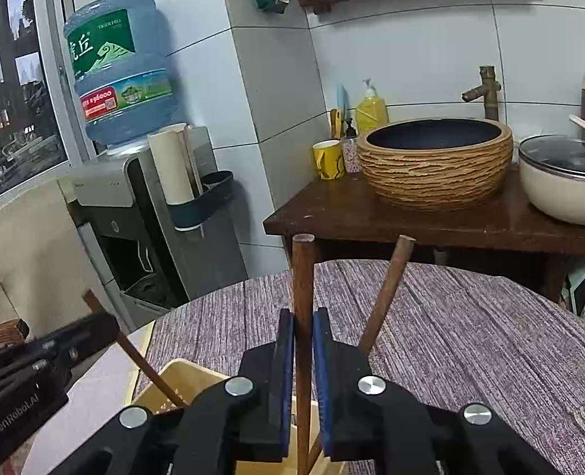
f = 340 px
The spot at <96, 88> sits 662 millimetres from the camera.
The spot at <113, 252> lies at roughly 925 millimetres from the camera.
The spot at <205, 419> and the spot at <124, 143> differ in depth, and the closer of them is the spot at <205, 419>.
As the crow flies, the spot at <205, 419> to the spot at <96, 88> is 841 millimetres.
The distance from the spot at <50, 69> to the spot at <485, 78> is 1236 millimetres.
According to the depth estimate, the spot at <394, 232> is 673 millimetres from the camera.
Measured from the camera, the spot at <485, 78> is 727 millimetres away.
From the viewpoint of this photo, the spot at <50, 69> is 743 millimetres away.
